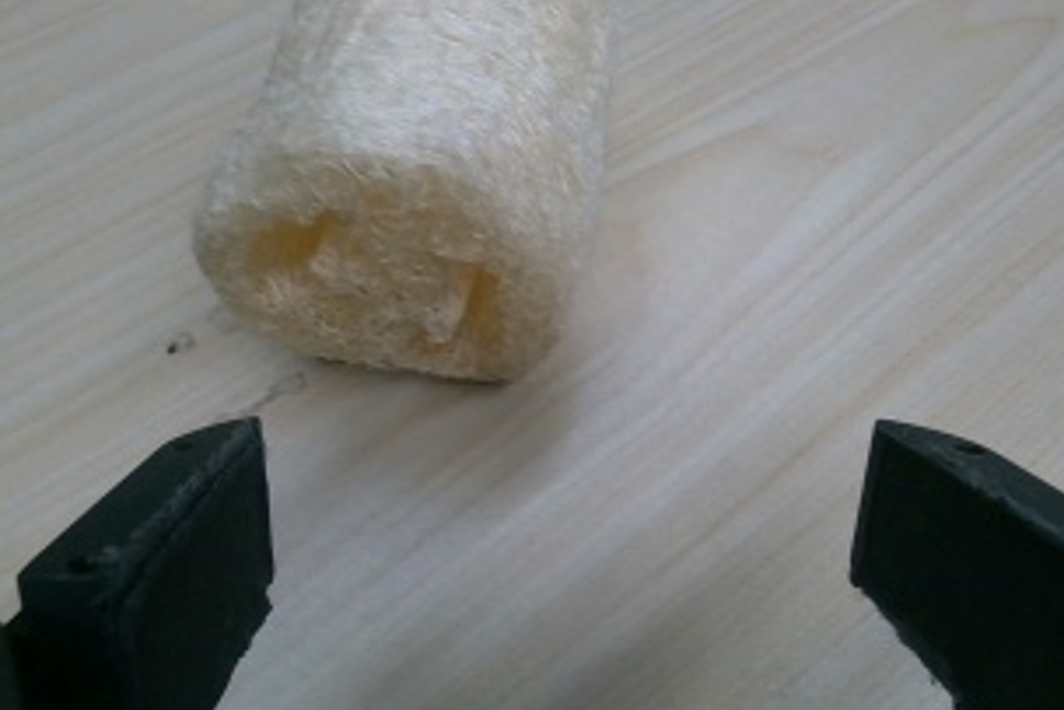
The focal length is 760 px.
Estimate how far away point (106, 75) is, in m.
0.205
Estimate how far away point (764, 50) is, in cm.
19.8
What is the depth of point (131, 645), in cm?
6.4
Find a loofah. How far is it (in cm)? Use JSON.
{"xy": [421, 166], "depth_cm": 9.9}
